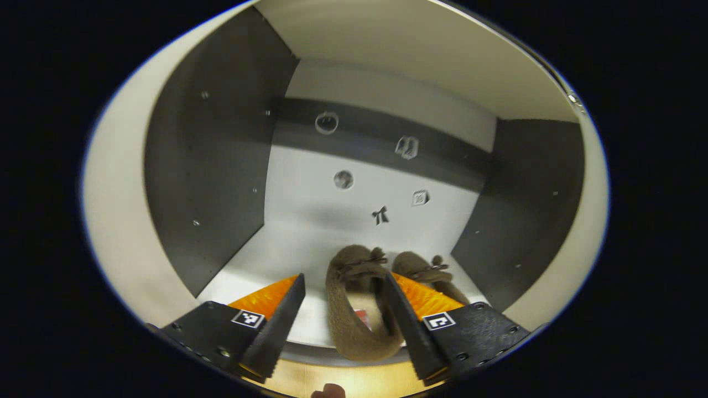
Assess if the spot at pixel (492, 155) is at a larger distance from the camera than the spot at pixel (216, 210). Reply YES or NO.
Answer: YES
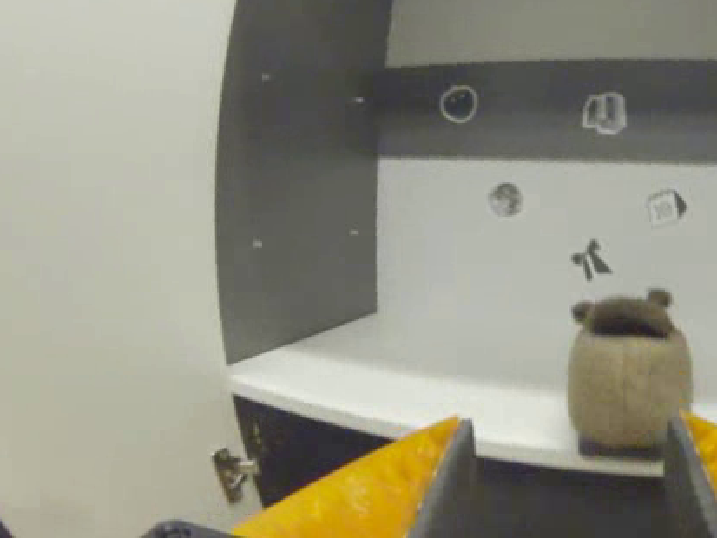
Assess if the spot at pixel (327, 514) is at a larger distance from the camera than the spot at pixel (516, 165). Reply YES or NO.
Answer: NO
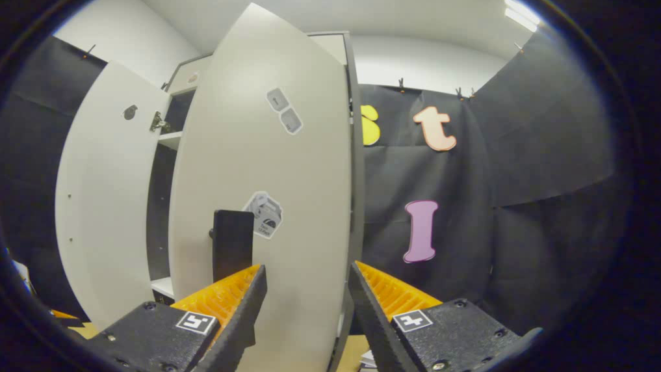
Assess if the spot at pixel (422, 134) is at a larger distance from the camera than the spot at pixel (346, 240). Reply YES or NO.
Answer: YES
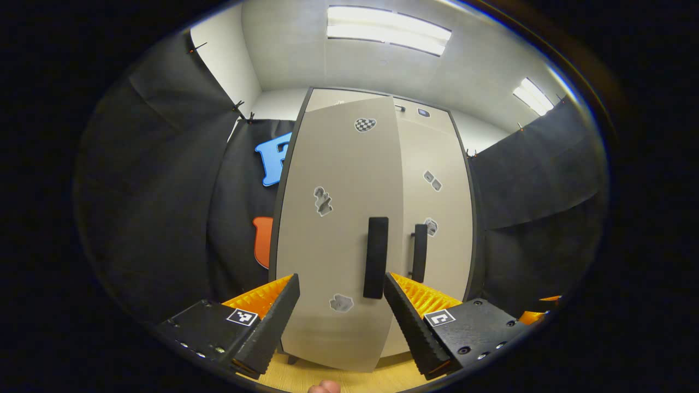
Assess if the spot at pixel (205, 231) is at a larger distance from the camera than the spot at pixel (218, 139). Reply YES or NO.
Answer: NO
